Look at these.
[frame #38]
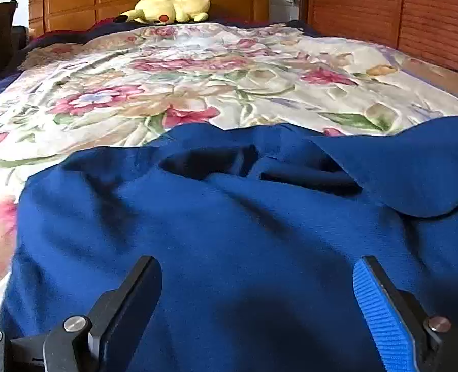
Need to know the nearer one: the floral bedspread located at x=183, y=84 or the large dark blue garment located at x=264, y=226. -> The large dark blue garment sits closer.
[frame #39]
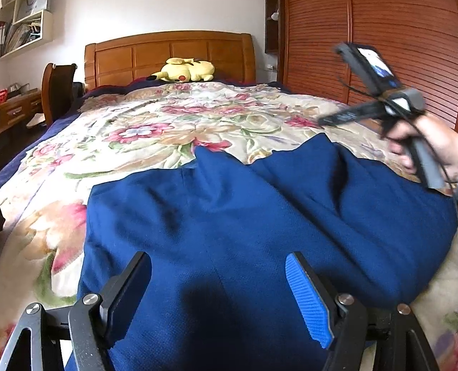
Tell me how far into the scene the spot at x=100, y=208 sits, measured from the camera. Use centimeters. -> Close to 22.0cm.
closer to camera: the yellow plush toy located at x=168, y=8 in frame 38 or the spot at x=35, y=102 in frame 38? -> The spot at x=35, y=102 in frame 38 is nearer the lens.
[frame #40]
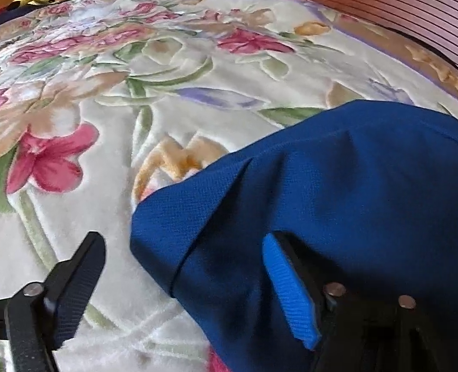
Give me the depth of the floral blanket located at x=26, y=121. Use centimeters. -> Estimated at 23.8cm.
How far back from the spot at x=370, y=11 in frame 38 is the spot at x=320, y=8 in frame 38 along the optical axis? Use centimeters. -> Roughly 30.8cm farther from the camera.
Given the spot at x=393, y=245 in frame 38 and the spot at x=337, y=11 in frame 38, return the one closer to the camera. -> The spot at x=393, y=245 in frame 38 is closest.
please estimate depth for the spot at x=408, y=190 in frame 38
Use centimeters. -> About 19.7cm from the camera.
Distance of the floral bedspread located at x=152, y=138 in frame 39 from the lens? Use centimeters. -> I'd estimate 52.3cm.
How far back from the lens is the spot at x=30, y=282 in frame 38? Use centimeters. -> Roughly 15.9cm from the viewpoint.
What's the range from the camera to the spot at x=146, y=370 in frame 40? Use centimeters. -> 10.2cm or so.
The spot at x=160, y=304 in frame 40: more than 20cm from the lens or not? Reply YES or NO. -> NO
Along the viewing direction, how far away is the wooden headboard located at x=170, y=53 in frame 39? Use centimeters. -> Maybe 147.4cm.
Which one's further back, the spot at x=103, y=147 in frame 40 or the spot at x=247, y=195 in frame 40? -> the spot at x=103, y=147 in frame 40
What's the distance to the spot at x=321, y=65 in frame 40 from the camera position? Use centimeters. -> Depth: 37.8cm.
